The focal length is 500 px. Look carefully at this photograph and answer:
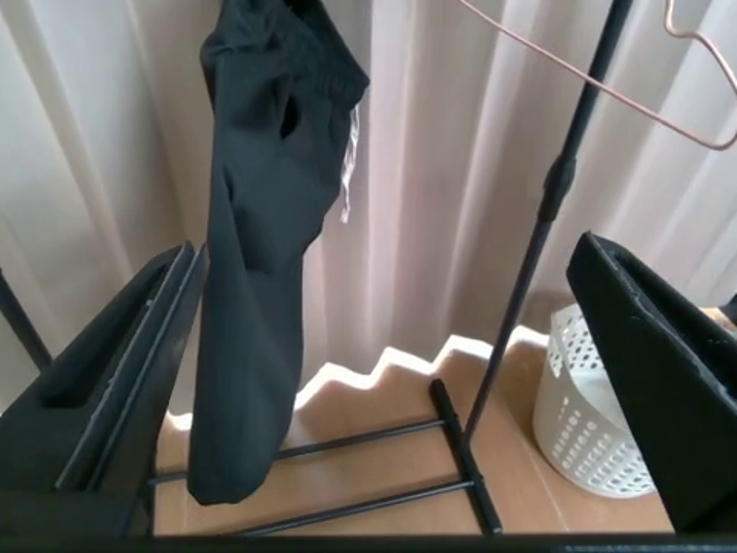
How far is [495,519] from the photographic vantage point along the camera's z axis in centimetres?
113.9

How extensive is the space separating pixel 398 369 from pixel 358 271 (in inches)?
18.70

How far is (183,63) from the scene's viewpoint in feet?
2.333

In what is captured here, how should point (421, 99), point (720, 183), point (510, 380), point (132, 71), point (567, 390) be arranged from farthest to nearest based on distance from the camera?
point (510, 380) > point (720, 183) > point (567, 390) > point (421, 99) > point (132, 71)

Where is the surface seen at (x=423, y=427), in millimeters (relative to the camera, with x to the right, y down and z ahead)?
(140, 395, 1323)

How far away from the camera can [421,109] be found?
0.897 m

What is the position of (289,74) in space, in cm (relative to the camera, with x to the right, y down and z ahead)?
(-7.4, -18.6, 46.2)

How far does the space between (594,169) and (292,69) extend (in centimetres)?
86.2

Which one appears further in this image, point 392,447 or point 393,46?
point 392,447

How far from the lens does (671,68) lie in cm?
95.6

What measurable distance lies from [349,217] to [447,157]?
21.9 centimetres

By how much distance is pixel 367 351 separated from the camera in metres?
1.315

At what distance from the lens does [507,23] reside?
2.695 feet

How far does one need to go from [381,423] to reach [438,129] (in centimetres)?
78.0

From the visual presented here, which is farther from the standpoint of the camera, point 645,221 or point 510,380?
point 510,380

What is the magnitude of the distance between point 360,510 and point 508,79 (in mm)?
969

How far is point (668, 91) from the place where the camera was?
98.7 cm

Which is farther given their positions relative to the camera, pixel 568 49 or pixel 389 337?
pixel 389 337

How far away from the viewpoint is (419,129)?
0.927 meters

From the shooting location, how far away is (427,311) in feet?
4.237

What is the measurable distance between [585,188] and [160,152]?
0.895 metres

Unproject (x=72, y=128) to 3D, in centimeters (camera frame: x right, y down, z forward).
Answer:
(-42.2, -21.1, 70.1)

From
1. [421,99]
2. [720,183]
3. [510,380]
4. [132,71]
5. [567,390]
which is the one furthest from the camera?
[510,380]
